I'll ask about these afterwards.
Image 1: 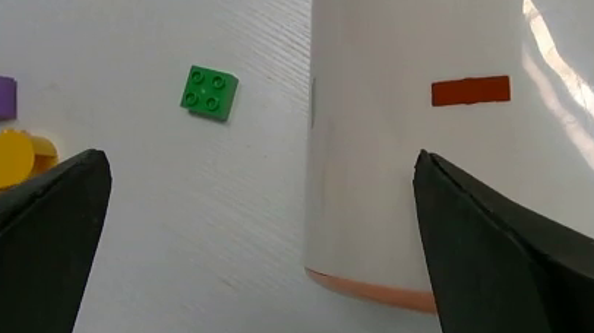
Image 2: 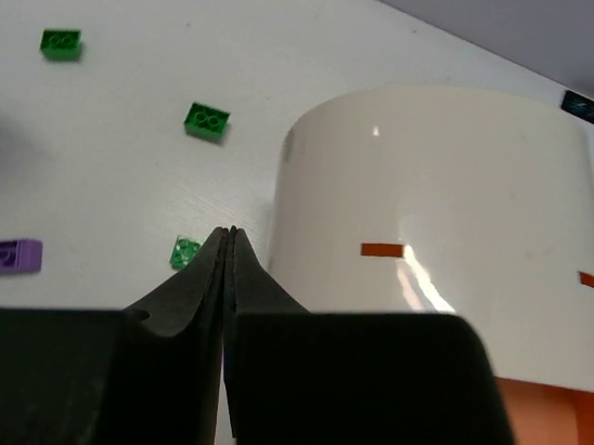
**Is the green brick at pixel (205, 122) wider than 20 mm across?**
yes

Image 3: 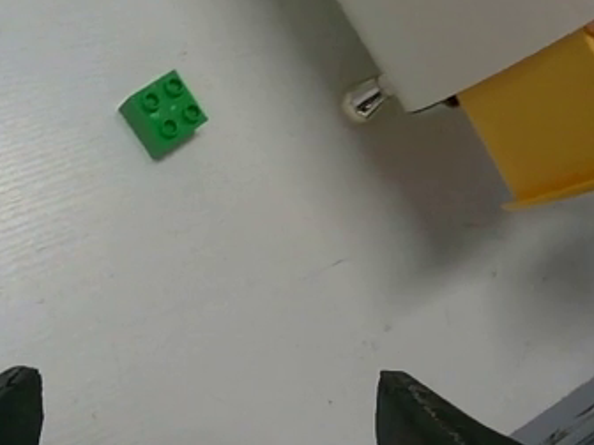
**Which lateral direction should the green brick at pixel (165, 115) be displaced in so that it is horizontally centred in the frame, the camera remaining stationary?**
right

